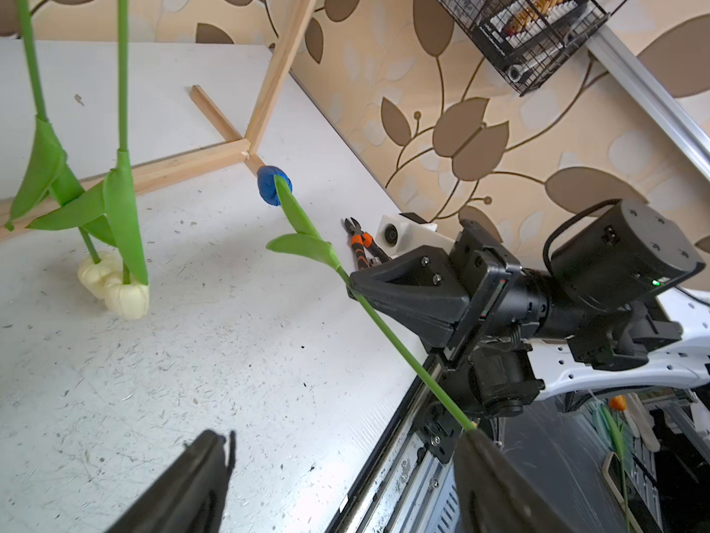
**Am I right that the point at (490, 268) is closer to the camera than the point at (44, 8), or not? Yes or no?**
yes

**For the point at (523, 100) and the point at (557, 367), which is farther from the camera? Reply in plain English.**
The more distant is the point at (523, 100).

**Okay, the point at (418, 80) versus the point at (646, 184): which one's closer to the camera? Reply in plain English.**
The point at (646, 184), I think.

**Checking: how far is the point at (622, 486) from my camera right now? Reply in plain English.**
I'd estimate 66.3 cm.

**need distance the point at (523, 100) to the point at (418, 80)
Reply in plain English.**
Around 21.2 cm.

